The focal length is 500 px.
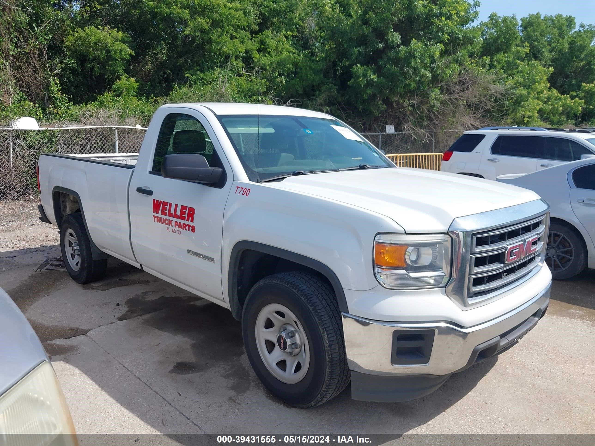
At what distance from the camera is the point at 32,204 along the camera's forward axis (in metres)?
10.5

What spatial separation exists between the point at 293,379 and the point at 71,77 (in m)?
16.0

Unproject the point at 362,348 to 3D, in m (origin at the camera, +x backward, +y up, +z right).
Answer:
(-2.82, -0.71, 0.36)

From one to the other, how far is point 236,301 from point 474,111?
16.4 m

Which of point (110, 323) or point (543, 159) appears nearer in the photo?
point (110, 323)

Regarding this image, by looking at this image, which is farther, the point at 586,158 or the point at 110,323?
the point at 586,158

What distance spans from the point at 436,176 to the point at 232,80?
12779mm

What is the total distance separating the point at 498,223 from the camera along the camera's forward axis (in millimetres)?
3016

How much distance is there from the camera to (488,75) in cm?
1745

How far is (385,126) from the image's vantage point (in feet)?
53.0

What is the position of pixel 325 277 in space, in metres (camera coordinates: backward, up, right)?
(-3.15, -0.34, 0.18)

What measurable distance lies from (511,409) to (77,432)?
2818mm

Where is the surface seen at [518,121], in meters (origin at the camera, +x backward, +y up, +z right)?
(-19.12, 3.88, 8.42)

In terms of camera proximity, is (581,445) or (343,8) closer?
(581,445)

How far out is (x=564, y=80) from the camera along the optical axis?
2981 cm

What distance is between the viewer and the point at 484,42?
19.5 meters

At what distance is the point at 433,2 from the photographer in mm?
15219

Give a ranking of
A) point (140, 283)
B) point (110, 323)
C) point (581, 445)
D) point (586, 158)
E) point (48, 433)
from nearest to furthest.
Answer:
point (48, 433) < point (581, 445) < point (110, 323) < point (140, 283) < point (586, 158)

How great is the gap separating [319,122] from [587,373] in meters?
3.02

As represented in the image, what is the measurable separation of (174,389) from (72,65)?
49.7 feet

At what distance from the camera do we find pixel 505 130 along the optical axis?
1071 centimetres

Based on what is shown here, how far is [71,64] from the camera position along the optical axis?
15953mm

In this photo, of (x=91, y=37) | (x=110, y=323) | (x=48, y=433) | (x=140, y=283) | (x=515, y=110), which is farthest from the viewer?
(x=515, y=110)
